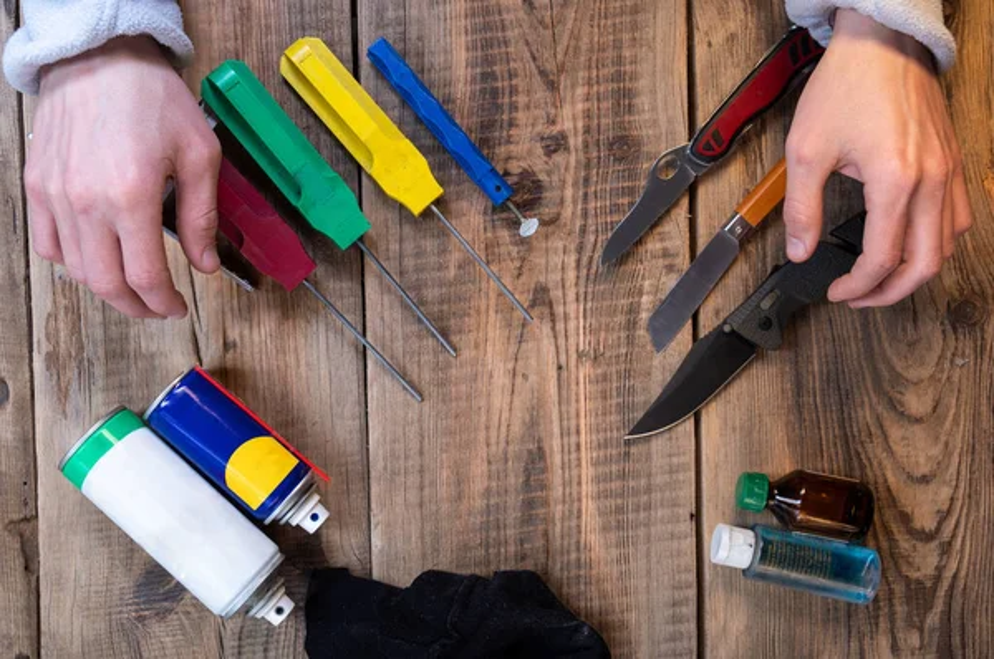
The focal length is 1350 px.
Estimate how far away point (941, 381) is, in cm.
84.5
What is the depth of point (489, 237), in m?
0.837
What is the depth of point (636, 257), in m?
0.840
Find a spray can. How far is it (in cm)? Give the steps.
Pixel: (178, 517)
Edge pixels: (85, 434), (285, 616)
Apparent span = √((285 - 85)² + (616 - 434)²) = 270 px
Actual span ≈ 15.7 cm
Depth = focal length × actual span / apparent span = 1350 × 15.7 / 270 = 78.5 cm
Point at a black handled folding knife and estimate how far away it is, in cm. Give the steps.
Pixel: (751, 328)
Edge pixels: (625, 437), (865, 217)
Apparent span = √((865 - 625)² + (437 - 217)²) = 326 px
Actual span ≈ 19.9 cm
Depth = focal length × actual span / apparent span = 1350 × 19.9 / 326 = 82.4 cm
